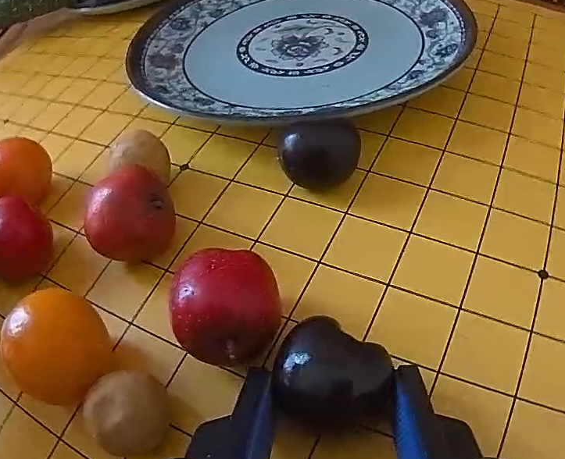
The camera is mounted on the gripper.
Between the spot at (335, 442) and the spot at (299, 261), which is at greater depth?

the spot at (299, 261)

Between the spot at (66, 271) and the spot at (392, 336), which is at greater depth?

the spot at (66, 271)

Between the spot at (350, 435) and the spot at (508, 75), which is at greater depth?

the spot at (508, 75)

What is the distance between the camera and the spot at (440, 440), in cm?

approx. 8 centimetres

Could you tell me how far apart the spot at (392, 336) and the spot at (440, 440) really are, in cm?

approx. 6 centimetres

